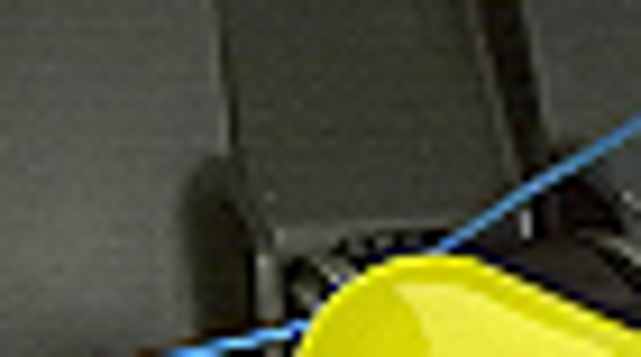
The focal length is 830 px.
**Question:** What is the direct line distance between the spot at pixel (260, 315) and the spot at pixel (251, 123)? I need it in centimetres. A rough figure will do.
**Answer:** That's roughly 14 cm.

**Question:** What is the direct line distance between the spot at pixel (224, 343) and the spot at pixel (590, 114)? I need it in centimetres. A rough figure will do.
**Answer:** That's roughly 28 cm.

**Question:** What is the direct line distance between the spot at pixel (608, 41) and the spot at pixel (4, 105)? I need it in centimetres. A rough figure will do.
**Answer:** That's roughly 37 cm.

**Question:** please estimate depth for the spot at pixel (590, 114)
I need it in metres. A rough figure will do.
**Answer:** Depth: 0.53 m.

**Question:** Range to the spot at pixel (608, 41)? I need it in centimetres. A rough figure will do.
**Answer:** Around 55 cm.

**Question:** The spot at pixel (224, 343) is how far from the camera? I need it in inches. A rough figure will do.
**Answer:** 15 in, roughly.

